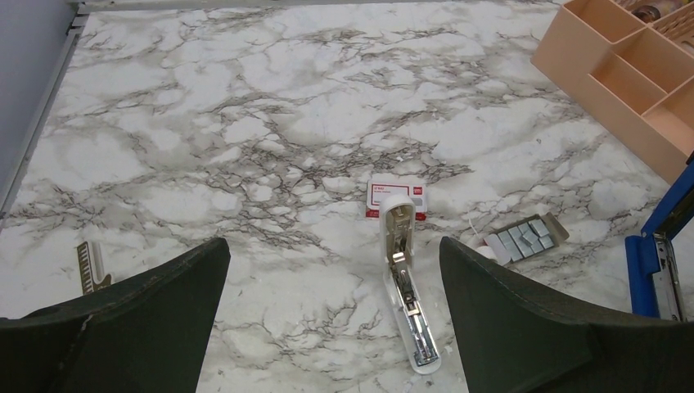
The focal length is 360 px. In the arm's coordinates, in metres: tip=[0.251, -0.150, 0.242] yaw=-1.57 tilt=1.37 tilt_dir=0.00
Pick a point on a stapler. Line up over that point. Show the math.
Stapler: pixel (396, 209)
Where the gripper would land: (336, 329)
Offset right in the picture: about 0.049 m
Offset up in the picture: about 0.079 m
Picture right, in the arm's axes = (cos(yaw), sin(yaw)) = (cos(-1.57), sin(-1.57)) = (0.001, -1.000)
Picture up, in the arm's axes = (-sin(yaw), cos(yaw)) = (1.000, 0.001)
Move = offset right * picture right + offset up * picture up = 0.049 * (0.001, -1.000) + 0.079 * (1.000, 0.001) = (0.079, -0.049) m
Target = tip + move = (0.251, -0.150) + (0.079, -0.049) = (0.330, -0.199) m
Distance to move = sqrt(0.079^2 + (-0.049)^2) = 0.093 m
Already lined up (within 0.02 m)? 0.093 >= 0.02, so no
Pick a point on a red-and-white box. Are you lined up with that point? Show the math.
Red-and-white box: pixel (379, 188)
Where the gripper would land: (336, 329)
Offset right in the picture: about 0.046 m
Offset up in the picture: about 0.151 m
Picture right, in the arm's axes = (cos(yaw), sin(yaw)) = (cos(-1.57), sin(-1.57)) = (0.001, -1.000)
Picture up, in the arm's axes = (-sin(yaw), cos(yaw)) = (1.000, 0.001)
Move = offset right * picture right + offset up * picture up = 0.046 * (0.001, -1.000) + 0.151 * (1.000, 0.001) = (0.151, -0.046) m
Target = tip + move = (0.251, -0.150) + (0.151, -0.046) = (0.402, -0.196) m
Distance to move = sqrt(0.151^2 + (-0.046)^2) = 0.158 m
Lined up (within 0.02 m)? 0.158 >= 0.02, so no
